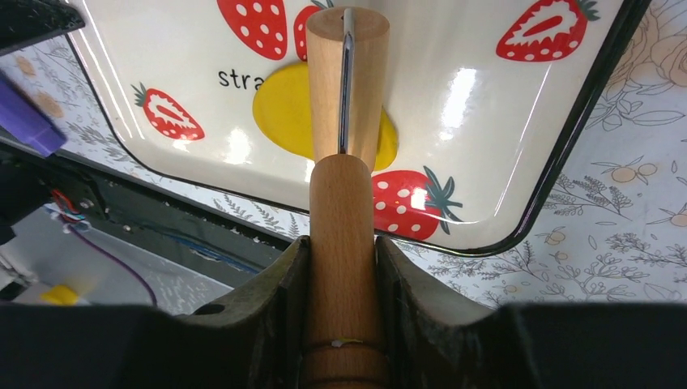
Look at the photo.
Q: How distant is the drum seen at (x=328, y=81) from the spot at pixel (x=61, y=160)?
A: Approximately 16.2 inches.
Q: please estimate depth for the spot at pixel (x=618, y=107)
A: Around 7.2 inches.
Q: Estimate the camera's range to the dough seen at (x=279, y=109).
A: 9.8 inches, roughly.
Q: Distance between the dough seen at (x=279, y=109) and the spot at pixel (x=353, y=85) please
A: I get 3.9 inches.
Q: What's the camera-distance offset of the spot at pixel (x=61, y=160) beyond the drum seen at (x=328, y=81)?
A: The spot at pixel (x=61, y=160) is farther by 9.6 inches.
